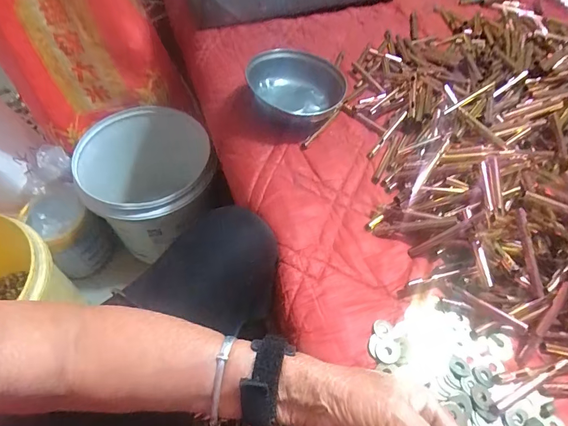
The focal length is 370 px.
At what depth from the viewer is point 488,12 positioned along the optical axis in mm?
708

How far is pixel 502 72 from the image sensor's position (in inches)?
23.26

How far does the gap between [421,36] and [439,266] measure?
46.4 cm

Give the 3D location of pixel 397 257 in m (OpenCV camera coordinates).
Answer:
(0.128, 0.050, 0.421)

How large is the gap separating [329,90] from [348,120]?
5.7 centimetres

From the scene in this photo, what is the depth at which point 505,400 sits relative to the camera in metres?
0.332

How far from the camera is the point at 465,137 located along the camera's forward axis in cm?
47.7

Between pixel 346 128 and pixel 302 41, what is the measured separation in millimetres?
217

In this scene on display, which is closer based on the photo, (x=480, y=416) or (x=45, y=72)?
(x=480, y=416)

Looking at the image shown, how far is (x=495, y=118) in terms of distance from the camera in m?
0.491

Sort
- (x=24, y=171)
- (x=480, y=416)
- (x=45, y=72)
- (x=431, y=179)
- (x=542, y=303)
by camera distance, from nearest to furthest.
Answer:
(x=480, y=416)
(x=542, y=303)
(x=431, y=179)
(x=45, y=72)
(x=24, y=171)

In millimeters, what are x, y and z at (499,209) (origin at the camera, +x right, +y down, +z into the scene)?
(235, -4, 404)

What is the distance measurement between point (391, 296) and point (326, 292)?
2.80 inches

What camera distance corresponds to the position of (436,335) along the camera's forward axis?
370 mm

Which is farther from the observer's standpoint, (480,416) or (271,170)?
(271,170)

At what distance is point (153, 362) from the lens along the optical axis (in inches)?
11.18

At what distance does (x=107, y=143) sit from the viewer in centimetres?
76.6

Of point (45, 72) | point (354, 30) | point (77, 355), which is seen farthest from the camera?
point (45, 72)

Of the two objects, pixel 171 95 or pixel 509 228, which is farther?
pixel 171 95

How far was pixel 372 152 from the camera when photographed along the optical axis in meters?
0.500

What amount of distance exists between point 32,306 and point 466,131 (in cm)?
49.9

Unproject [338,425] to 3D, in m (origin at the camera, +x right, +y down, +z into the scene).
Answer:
(0.039, 0.151, 0.264)

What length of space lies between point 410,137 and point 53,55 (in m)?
0.684
